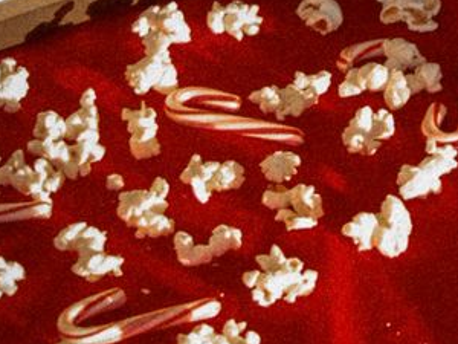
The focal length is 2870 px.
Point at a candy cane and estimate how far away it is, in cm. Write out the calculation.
Position in the image: (127, 323)
Edges: (58, 324), (220, 308)
Size in pixels = sqrt((220 - 58)**2 + (324 - 308)**2) = 163 px
Real size ~ 6.5 cm
Distance from the camera = focal length * real size / size in pixels = 2870 * 6.5 / 163 = 114.4 cm
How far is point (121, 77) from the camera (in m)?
1.273
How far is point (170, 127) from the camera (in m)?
1.248
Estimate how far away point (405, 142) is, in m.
1.253
